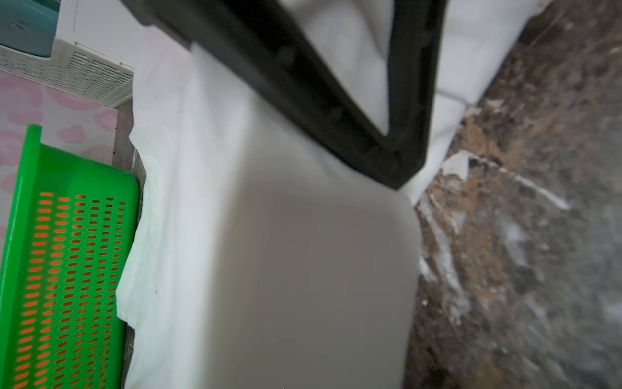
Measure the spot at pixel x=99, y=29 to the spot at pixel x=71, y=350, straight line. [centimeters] ~29.6 cm
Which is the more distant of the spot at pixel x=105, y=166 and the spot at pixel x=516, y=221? the spot at pixel x=105, y=166
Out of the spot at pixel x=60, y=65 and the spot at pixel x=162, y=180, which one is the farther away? the spot at pixel x=60, y=65
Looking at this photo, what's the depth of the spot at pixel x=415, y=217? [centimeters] ~8.2 cm
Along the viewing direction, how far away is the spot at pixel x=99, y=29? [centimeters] ~21.4 cm
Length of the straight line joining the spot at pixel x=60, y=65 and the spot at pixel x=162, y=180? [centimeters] ~22.9 cm
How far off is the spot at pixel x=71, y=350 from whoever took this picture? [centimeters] ~21.1 cm
